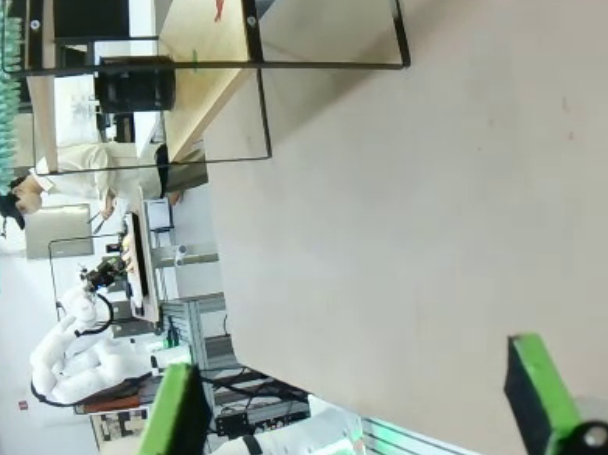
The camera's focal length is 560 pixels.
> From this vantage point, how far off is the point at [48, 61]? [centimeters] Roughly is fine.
Approximately 39 centimeters.
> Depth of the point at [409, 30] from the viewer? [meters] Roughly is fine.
Approximately 0.50 meters.
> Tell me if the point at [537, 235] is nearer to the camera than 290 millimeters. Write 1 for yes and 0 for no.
0
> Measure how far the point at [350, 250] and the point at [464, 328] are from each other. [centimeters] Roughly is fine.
Approximately 21 centimeters.
